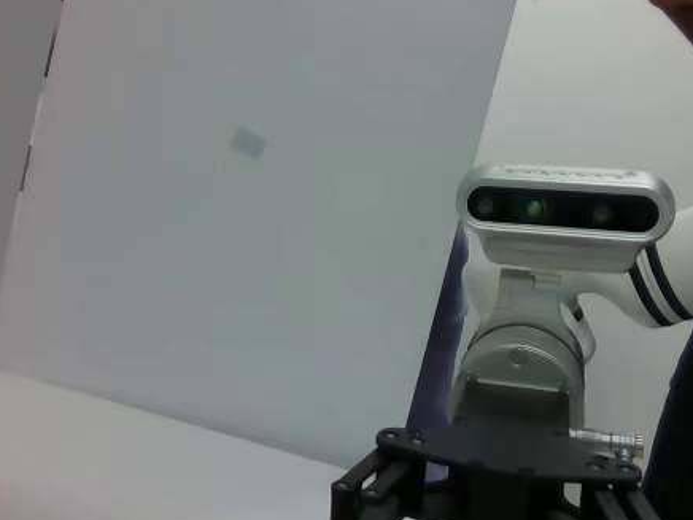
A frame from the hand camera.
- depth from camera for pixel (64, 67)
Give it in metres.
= 0.874
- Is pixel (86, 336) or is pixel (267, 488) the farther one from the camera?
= pixel (86, 336)
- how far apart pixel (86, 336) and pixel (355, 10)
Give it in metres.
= 0.385
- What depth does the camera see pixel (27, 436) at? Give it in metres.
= 0.746
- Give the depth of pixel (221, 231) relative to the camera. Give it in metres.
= 0.876
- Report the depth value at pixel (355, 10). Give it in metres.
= 0.852
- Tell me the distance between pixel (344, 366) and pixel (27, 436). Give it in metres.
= 0.281
